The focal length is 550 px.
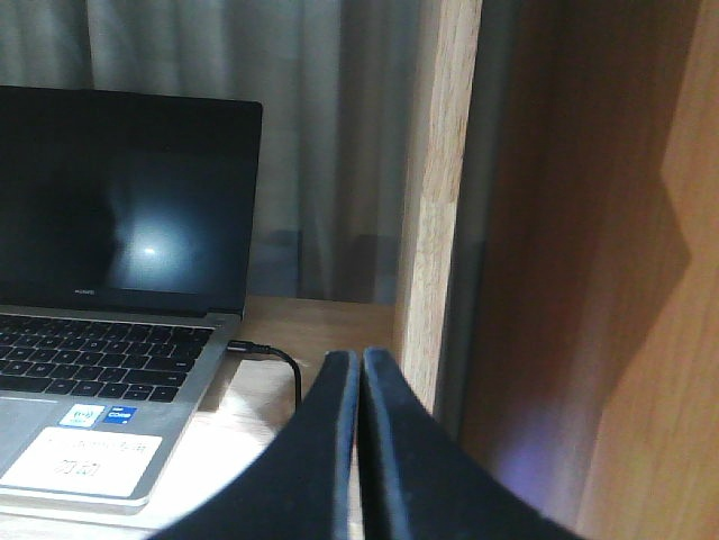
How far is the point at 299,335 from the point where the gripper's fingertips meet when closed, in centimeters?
43.7

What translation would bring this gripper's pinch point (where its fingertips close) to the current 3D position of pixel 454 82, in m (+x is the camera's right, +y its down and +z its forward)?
(0.040, -0.101, 0.113)

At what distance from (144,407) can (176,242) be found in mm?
188

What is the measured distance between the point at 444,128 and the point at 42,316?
453 millimetres

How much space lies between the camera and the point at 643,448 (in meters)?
0.330

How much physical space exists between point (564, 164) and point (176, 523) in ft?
1.511

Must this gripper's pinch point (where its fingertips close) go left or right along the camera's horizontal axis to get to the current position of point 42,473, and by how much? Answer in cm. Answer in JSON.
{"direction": "left", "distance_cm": 19.4}

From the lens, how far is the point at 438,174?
0.796 feet

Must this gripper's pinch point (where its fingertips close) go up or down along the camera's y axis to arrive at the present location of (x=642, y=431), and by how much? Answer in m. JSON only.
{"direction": "down", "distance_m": 0.077}

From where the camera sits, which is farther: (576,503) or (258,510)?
(576,503)

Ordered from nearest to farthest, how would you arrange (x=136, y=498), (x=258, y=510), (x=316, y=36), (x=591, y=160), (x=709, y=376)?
(x=258, y=510) → (x=709, y=376) → (x=136, y=498) → (x=591, y=160) → (x=316, y=36)

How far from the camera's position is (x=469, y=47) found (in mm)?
229

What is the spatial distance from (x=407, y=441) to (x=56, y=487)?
0.334 m

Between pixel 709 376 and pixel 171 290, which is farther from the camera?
pixel 171 290

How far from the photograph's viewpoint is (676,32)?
0.320 meters

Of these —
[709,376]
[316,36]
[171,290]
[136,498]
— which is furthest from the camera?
[316,36]

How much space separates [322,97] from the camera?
62.4 cm

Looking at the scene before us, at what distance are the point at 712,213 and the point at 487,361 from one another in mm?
451

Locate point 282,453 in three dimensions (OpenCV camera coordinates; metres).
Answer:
(-0.010, 0.028, 0.077)

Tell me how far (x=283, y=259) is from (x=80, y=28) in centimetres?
33.7

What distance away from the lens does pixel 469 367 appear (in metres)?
0.743

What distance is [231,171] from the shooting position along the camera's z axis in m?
0.557

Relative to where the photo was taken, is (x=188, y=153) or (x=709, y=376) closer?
(x=709, y=376)

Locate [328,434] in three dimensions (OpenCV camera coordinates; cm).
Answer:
(-0.4, 2.7, 8.2)

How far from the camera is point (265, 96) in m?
0.617

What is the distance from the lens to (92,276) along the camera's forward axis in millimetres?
541

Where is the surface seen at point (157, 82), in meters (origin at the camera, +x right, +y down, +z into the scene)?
(-0.221, -0.186, 0.616)
